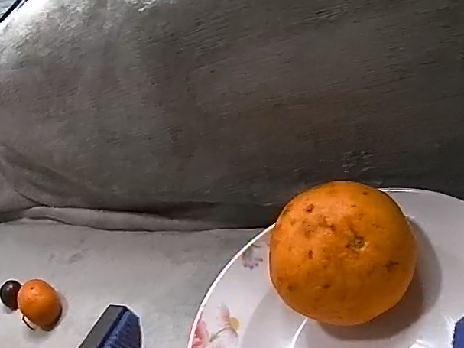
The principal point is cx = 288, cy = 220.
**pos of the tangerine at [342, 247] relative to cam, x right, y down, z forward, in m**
[0.023, 0.026, 0.212]

